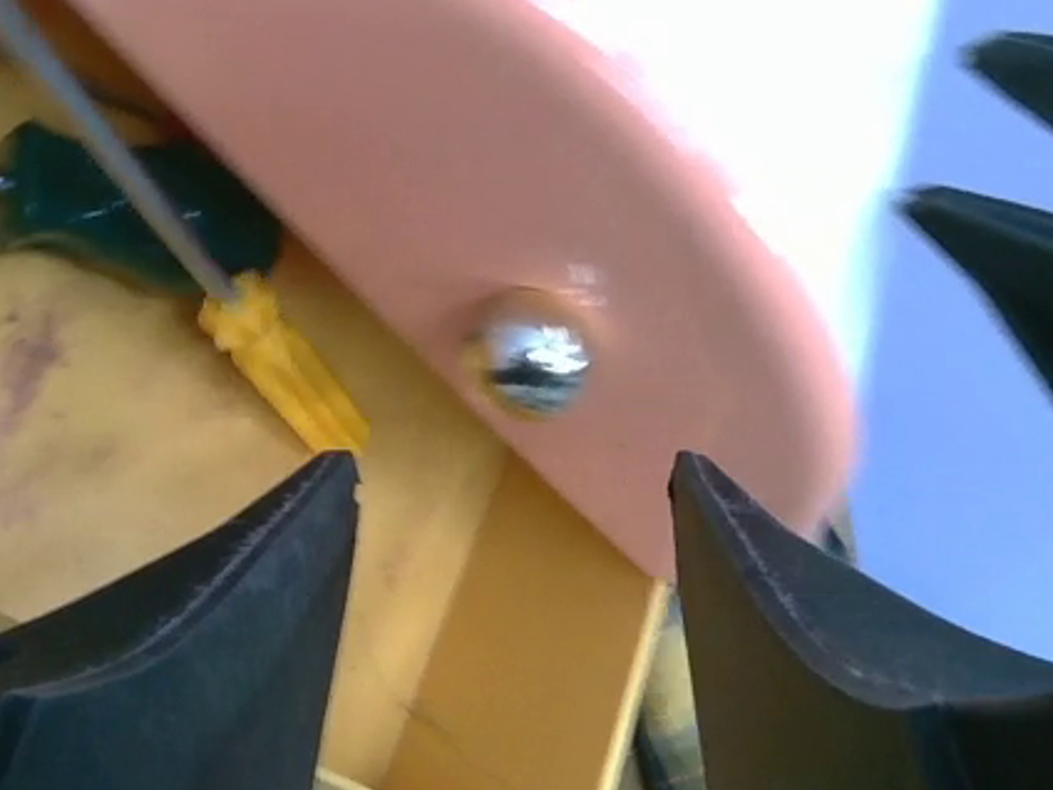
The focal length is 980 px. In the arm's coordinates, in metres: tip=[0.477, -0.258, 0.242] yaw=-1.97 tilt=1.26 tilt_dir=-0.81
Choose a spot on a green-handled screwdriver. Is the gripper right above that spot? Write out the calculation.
Green-handled screwdriver: at (103, 214)
Spot straight below the gripper: (137, 493)
Gap right in the image ≈ -0.022 m
Gap up in the image ≈ 0.056 m
Image right, in the arm's axes = (cos(yaw), sin(yaw)) = (cos(-1.97), sin(-1.97)) = (-0.389, -0.921)
Image up, in the arm's axes = (-sin(yaw), cos(yaw)) = (0.921, -0.389)
Move = gap right × image right + gap up × image up = -0.022 × (-0.389, -0.921) + 0.056 × (0.921, -0.389) = (0.060, -0.002) m
Goal = tip + move = (0.477, -0.258) + (0.060, -0.002) = (0.537, -0.260) m
Distance to move = √(0.060² + (-0.002)²) = 0.060 m
Lined up (within 0.02 m)? 0.060 ≥ 0.02, so no
